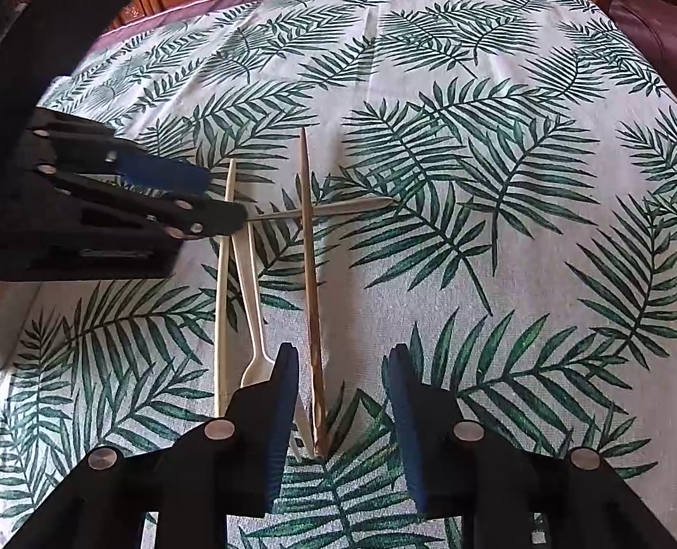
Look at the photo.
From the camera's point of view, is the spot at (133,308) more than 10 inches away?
no
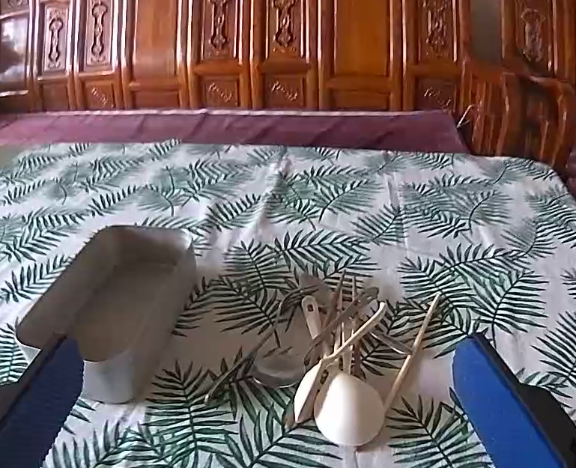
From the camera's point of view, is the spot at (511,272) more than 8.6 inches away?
yes
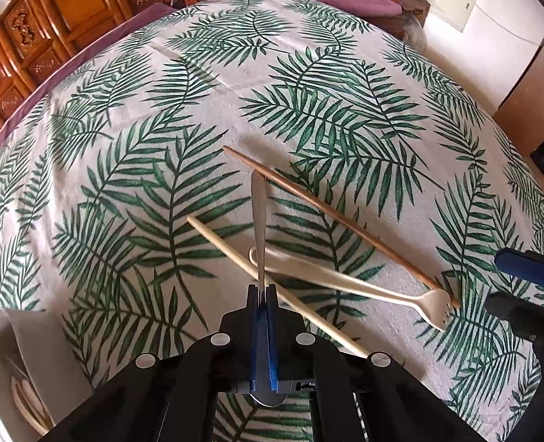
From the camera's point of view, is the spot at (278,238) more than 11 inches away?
no
